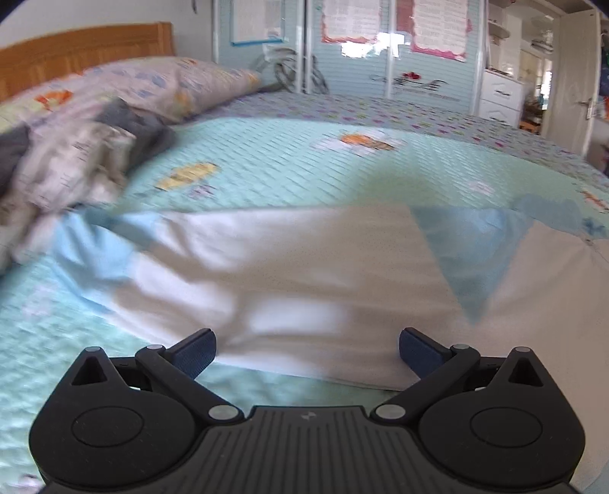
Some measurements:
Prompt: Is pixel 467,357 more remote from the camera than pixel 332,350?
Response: no

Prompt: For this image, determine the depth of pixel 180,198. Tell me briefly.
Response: 31.5 cm, roughly.

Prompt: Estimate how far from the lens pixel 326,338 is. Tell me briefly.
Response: 17.1 cm from the camera.

